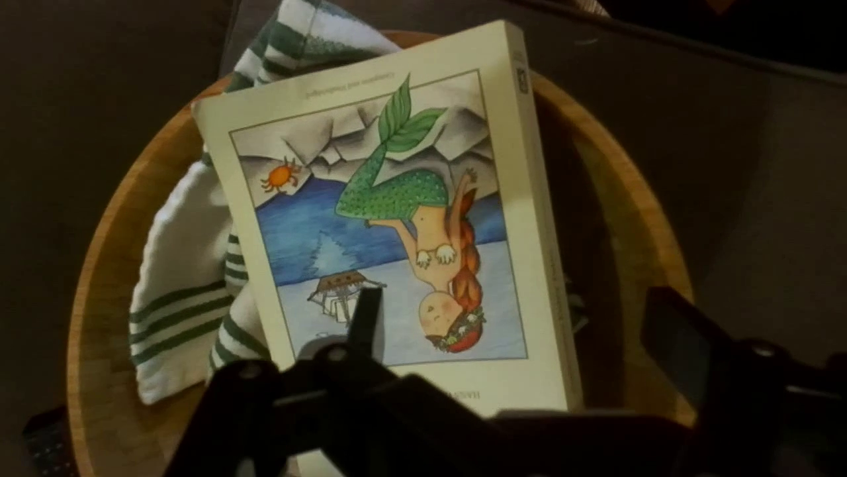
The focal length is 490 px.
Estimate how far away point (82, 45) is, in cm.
38.5
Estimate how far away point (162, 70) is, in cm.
38.3
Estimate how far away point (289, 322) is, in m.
0.215
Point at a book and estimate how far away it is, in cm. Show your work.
Position in the image: (374, 153)
Edges: (251, 290), (551, 211)
Size in pixels = sqrt((551 - 251)^2 + (290 - 211)^2) = 310 px
Actual size ≈ 13.2 cm
Depth = focal length * actual size / size in pixels = 490 * 13.2 / 310 = 20.9 cm
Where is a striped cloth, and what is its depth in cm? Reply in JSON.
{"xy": [195, 326], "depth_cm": 26.8}
